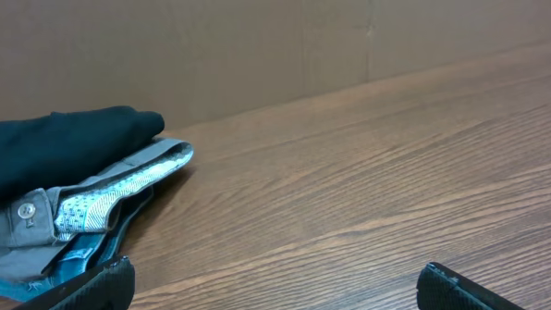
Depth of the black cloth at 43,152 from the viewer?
Roughly 30.1 centimetres.
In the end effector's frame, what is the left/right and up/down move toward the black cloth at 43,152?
Left: 23.8 centimetres, down: 4.7 centimetres.
